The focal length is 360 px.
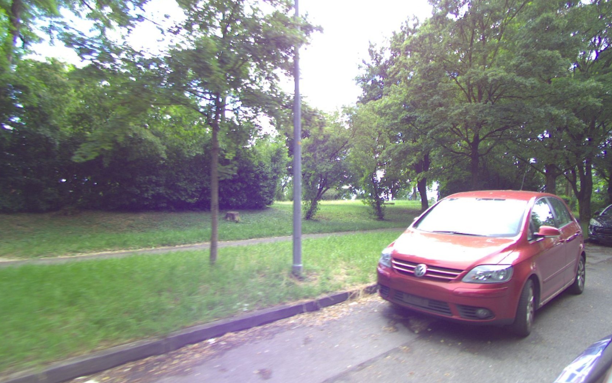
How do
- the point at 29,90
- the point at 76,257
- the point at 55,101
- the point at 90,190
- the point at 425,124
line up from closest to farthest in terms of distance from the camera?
the point at 76,257, the point at 29,90, the point at 55,101, the point at 90,190, the point at 425,124

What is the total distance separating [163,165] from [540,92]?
44.1 feet

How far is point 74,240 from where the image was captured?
9597mm

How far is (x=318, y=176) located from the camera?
19156 mm

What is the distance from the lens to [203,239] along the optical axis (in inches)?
439

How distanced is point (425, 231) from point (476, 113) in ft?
22.4

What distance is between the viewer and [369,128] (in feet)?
52.6

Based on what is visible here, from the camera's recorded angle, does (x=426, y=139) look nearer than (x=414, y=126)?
No

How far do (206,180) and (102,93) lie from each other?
10408mm

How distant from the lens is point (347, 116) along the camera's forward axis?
650 inches

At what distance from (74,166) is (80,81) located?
10998mm

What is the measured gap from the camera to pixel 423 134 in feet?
45.4

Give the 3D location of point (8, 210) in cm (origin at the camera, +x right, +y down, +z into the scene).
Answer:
(-982, 59, 1135)

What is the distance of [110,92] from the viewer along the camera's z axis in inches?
203

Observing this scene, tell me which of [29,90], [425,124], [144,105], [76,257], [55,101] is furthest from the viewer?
[425,124]

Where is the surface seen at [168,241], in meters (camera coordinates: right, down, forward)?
(-4.06, 1.42, 10.38)

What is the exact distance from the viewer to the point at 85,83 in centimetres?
427

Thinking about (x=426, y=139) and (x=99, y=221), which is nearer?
(x=99, y=221)

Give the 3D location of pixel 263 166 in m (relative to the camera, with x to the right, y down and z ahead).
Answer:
(-2.13, -1.21, 17.88)

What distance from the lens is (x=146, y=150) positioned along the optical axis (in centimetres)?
1404

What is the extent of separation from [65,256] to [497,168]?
1160 inches

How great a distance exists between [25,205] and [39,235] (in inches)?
109

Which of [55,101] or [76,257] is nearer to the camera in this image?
[76,257]
